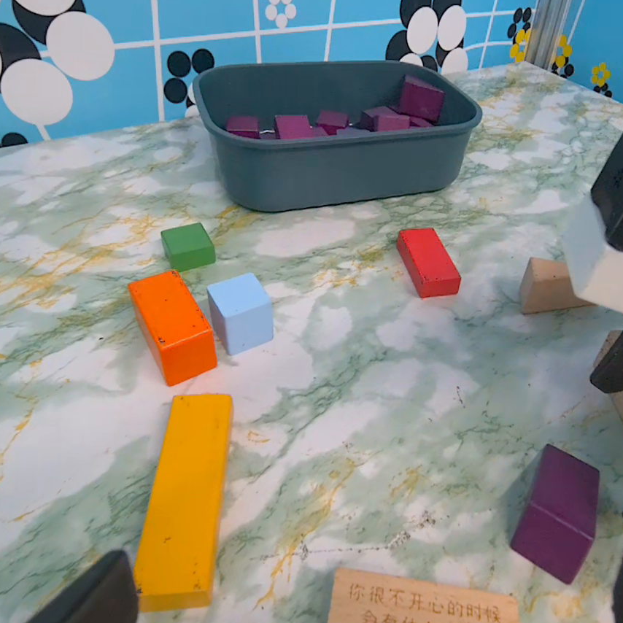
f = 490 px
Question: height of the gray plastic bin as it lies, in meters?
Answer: 0.059 meters.

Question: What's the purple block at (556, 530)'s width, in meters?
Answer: 0.030 meters.

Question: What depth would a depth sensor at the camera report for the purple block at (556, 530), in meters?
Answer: 0.217 meters.

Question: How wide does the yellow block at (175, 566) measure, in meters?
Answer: 0.031 meters.

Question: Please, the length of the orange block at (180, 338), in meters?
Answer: 0.065 meters.

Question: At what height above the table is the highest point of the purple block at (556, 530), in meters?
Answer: 0.023 meters.

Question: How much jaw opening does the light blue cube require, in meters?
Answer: 0.035 meters.

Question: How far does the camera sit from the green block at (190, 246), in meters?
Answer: 0.347 meters.

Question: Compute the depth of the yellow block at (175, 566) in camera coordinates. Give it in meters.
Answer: 0.195 meters.

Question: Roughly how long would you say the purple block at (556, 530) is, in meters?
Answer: 0.056 meters.

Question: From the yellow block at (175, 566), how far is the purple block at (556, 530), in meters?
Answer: 0.162 meters.

